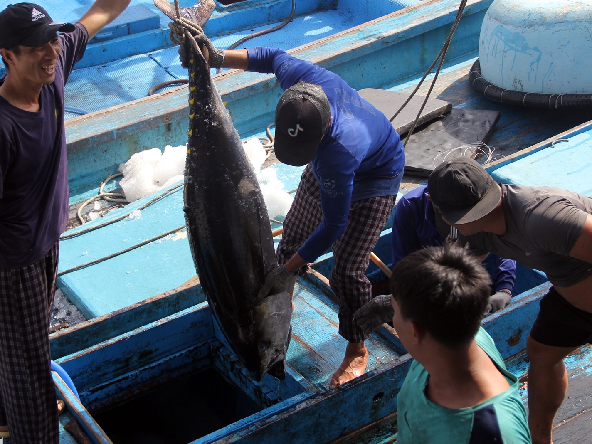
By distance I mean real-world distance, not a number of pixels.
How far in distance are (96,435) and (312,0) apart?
6.07 m

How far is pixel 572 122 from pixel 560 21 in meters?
0.87

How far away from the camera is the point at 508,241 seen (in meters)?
2.40

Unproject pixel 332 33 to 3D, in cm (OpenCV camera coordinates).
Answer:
(40, -208, 726)

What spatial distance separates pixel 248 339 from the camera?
109 inches

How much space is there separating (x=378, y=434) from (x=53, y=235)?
66.5 inches

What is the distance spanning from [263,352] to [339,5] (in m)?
5.97

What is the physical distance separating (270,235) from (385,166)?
65cm

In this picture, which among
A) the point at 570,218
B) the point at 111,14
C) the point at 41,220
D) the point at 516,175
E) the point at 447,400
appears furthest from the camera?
the point at 516,175

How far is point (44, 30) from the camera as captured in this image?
91.2 inches

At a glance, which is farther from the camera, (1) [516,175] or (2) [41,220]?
(1) [516,175]

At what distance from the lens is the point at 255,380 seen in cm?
300

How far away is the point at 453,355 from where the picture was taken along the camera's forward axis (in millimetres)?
1598

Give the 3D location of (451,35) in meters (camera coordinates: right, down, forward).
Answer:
(0.80, -0.95, 3.37)

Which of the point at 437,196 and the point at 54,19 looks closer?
the point at 437,196

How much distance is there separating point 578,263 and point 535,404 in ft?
2.42

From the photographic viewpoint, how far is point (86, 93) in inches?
245

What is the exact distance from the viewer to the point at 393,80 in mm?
6229

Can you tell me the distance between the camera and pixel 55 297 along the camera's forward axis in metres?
3.98

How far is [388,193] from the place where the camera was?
305 cm

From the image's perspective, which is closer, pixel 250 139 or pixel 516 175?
pixel 516 175

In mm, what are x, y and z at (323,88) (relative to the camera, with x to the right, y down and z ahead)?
(122, -592, 2916)

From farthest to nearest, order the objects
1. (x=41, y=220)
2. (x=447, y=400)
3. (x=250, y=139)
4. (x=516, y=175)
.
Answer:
(x=250, y=139) > (x=516, y=175) > (x=41, y=220) > (x=447, y=400)
